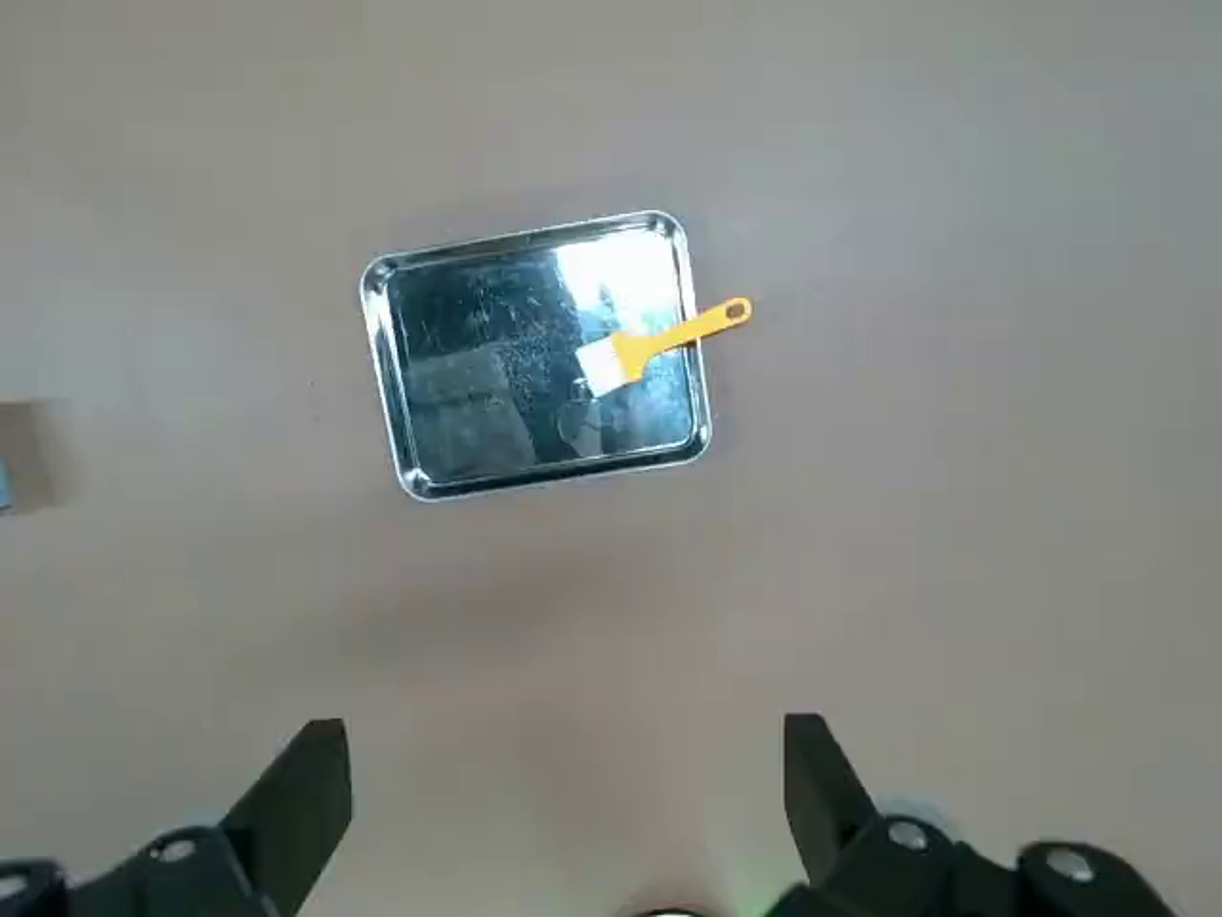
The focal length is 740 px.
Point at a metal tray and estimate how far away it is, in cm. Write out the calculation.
Location: (482, 323)
Edge pixels: (517, 233), (556, 479)
Size in the image = √((556 − 517)² + (479 − 233)²) = 249 px
True size ≈ 20.5 cm
Depth = focal length × true size ÷ size in the image = 740 × 20.5 ÷ 249 = 60.9 cm
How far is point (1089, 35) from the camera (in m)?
0.567
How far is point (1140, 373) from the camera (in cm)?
60.7
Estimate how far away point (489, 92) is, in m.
0.587
